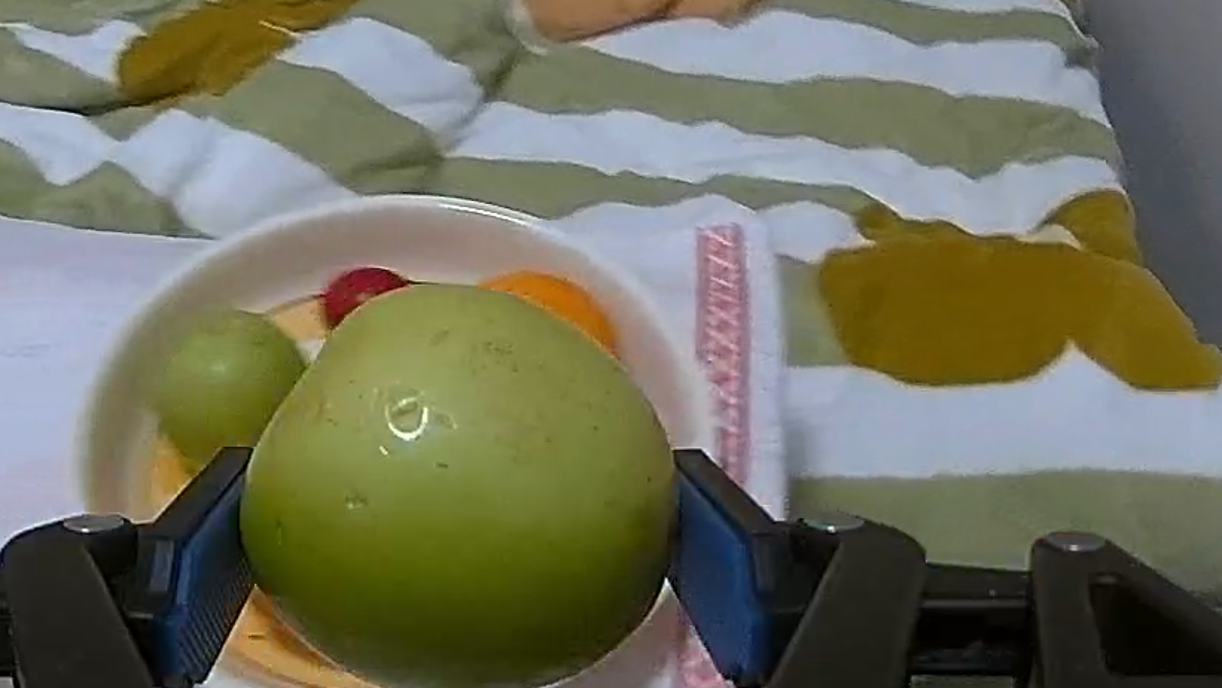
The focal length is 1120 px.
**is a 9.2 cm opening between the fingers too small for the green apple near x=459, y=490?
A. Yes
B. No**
B.

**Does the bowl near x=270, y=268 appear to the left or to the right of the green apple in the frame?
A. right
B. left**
B.

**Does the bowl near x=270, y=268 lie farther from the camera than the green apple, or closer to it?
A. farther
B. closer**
A.

